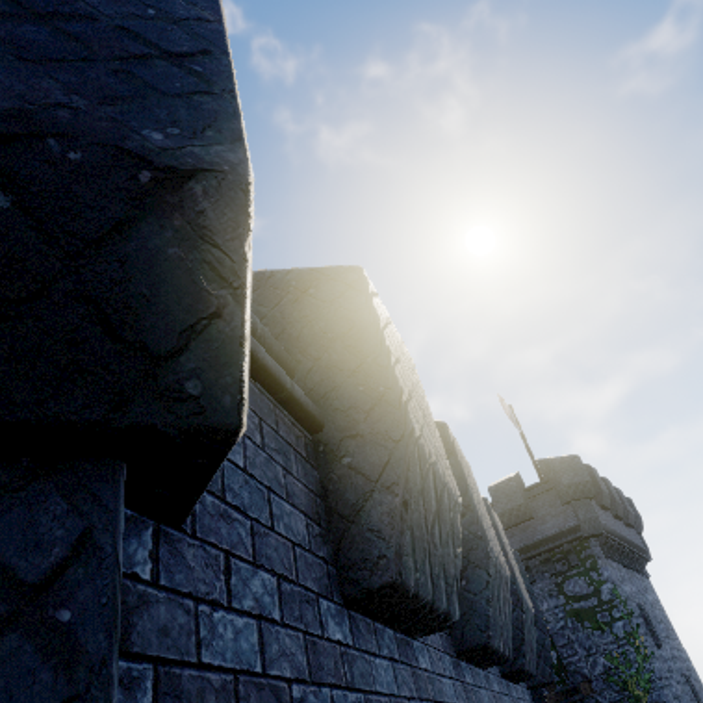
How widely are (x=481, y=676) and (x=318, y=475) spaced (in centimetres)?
366

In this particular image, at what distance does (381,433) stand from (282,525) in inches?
32.2

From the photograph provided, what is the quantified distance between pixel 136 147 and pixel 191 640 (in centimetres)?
122

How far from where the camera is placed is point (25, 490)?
3.89 ft

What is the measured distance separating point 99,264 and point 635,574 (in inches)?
1324

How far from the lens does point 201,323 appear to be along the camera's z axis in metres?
1.36

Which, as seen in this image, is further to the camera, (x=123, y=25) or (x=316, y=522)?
(x=316, y=522)

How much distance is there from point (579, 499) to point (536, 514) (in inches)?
75.6

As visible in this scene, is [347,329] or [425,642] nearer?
[347,329]

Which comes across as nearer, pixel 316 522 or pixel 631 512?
pixel 316 522

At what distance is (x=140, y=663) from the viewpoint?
1394 millimetres

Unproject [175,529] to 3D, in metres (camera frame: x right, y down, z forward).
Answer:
(-0.47, 0.46, 1.68)

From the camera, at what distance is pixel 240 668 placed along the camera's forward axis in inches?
70.4

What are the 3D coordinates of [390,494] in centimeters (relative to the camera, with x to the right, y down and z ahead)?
(18, 64, 293)

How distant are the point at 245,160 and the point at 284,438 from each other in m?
1.55

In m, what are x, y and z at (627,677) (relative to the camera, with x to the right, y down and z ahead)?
(10.08, 11.59, 23.82)

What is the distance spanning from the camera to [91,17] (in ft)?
5.29

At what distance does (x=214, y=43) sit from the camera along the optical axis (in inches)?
72.1

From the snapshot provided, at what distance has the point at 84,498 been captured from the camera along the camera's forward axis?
48.3 inches

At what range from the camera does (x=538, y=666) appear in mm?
9489

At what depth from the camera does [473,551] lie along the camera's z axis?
5180 mm

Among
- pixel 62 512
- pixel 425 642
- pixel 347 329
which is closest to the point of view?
pixel 62 512

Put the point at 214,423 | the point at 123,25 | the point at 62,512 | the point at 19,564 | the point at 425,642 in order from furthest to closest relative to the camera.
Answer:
1. the point at 425,642
2. the point at 123,25
3. the point at 214,423
4. the point at 62,512
5. the point at 19,564
